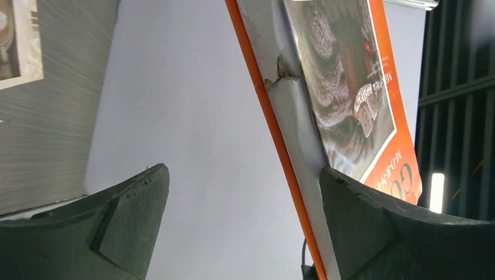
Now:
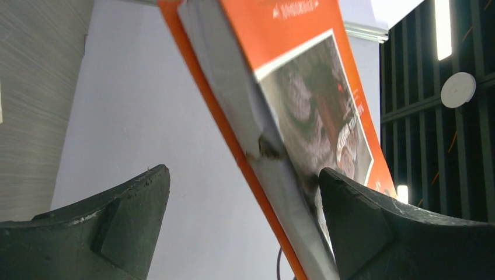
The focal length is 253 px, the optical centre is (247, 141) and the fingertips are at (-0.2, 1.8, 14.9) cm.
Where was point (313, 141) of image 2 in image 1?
[331, 80]
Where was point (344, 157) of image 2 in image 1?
[362, 111]
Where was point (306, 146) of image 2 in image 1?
[322, 80]
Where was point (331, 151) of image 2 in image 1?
[349, 98]
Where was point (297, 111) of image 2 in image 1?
[319, 46]
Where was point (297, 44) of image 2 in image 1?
out of view
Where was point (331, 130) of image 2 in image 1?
[351, 80]
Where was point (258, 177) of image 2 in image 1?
[272, 104]
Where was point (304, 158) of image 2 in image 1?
[321, 88]
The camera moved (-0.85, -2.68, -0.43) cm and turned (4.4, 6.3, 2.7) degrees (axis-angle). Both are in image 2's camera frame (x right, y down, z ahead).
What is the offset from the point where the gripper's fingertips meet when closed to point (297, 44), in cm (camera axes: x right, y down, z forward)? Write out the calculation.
Match in image 1: out of view, so can't triangulate
Estimated depth ≈ 14.2 cm
Right of the camera = (x − centre x) × depth / focal length = (297 − 247) × 14.2 / 253 = 2.8 cm
Down from the camera = (y − centre y) × depth / focal length = (44 − 141) × 14.2 / 253 = -5.4 cm
From the fingertips = (right, down, depth) − fingertips = (2.8, -5.4, 14.2) − (-0.2, 1.8, 14.9) = (3.0, -7.2, -0.7) cm
Would closing now pinch that exact spot? no
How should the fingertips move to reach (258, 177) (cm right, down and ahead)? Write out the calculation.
Match in image 1: (272, 104)
Lens distortion: small
With the camera's turn undone = (272, 104) rotated by (-4.4, -6.3, -2.7) degrees = (243, 123)
Shift in y = 123 − 177 = -54 px
Pixels from centre = 123 − 141 = -18 px
Depth = (focal length × move down − pixels from centre × move ahead) / shift = (253 × (-2.68) − (-18) × (-0.43)) / (-54) = (-678.04 − 7.74) / (-54) = -685.78 / (-54) = 12.7 cm
Right of the camera = (x − centre x) × depth / focal length = (258 − 247) × 12.7 / 253 = 0.6 cm
Down from the camera = (y − centre y) × depth / focal length = (177 − 141) × 12.7 / 253 = 1.8 cm
From the fingertips = (right, down, depth) − fingertips = (0.6, 1.8, 12.7) − (-0.2, 1.8, 14.9) = (0.8, 0.0, -2.2) cm
Would closing now pinch that exact spot? maybe
